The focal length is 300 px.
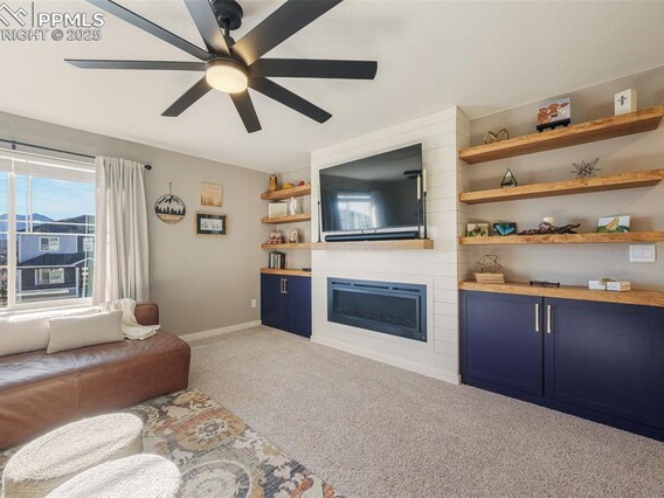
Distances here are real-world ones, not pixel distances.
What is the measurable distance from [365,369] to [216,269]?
8.55 feet

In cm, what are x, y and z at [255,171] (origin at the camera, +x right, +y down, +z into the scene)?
(-125, -127, 490)

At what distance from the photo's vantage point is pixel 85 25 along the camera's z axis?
5.82ft

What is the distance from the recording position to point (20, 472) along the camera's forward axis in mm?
1218

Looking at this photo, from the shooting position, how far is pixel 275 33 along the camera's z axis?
4.61ft

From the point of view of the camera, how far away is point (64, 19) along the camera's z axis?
174 cm

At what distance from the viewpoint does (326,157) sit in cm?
391

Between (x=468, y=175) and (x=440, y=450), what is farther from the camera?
(x=468, y=175)

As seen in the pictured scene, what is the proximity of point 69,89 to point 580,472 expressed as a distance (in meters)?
4.45

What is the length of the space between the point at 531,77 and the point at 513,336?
206cm

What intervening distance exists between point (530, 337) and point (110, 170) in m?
4.51

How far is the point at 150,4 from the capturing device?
5.30 feet

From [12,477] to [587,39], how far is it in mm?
3736

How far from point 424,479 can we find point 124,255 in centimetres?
360

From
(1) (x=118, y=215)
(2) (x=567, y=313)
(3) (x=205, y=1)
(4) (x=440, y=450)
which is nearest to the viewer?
(3) (x=205, y=1)

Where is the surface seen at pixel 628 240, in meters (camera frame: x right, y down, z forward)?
(2.05, -0.06, 2.07)

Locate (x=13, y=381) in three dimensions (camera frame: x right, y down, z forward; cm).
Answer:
(-205, 86, 193)

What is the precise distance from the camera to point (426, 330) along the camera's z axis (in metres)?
3.00

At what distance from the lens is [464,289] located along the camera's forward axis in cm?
278

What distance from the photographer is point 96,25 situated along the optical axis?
1.76 metres

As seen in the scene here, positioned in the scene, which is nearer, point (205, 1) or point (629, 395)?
point (205, 1)

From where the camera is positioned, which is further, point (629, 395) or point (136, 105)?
point (136, 105)

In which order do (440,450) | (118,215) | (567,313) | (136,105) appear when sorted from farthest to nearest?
(118,215)
(136,105)
(567,313)
(440,450)
